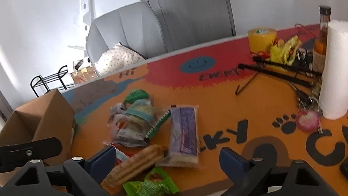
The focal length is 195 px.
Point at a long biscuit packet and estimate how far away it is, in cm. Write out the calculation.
Position in the image: (138, 164)
Edges: (127, 158), (139, 174)
Apparent span = sqrt((139 - 127)**2 + (174 - 158)**2) = 20 px
Physical span ~ 2.6 cm
Distance from the camera = focal length * physical span / apparent span = 195 * 2.6 / 20 = 25.4 cm
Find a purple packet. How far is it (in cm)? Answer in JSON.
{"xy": [184, 136], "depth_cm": 26.8}
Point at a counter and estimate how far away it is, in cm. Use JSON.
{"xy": [252, 101], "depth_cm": 32.7}
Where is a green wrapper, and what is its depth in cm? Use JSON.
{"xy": [150, 186], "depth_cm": 22.6}
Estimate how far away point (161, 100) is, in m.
0.418
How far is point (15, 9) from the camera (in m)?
1.657
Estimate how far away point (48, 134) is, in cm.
29.8
